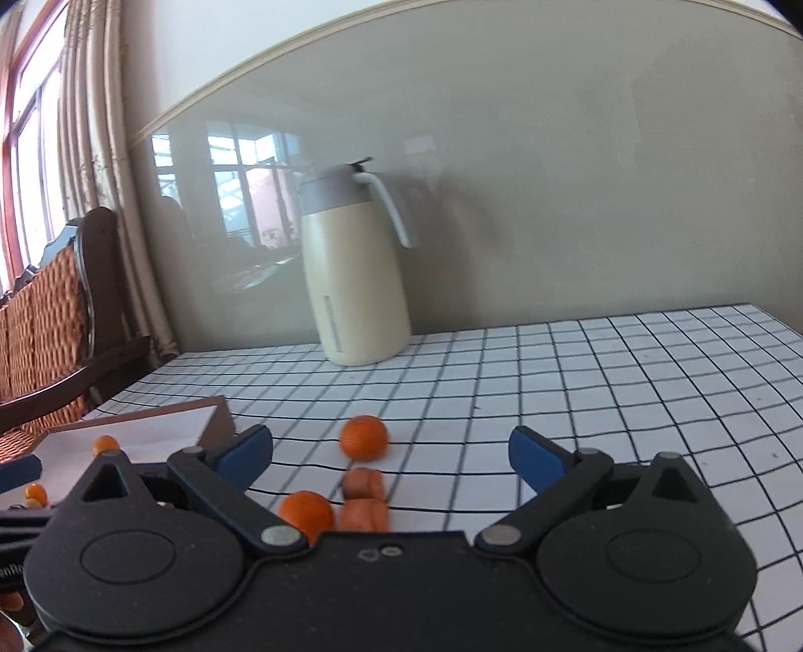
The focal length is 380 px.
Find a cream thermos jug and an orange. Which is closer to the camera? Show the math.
Cream thermos jug: pixel (355, 288), depth ≈ 48.0 cm
Orange: pixel (364, 435), depth ≈ 30.1 cm
Comparison: 30.1 < 48.0
Closer: orange
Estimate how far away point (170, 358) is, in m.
0.80
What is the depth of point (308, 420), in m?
0.40
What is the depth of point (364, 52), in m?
0.48
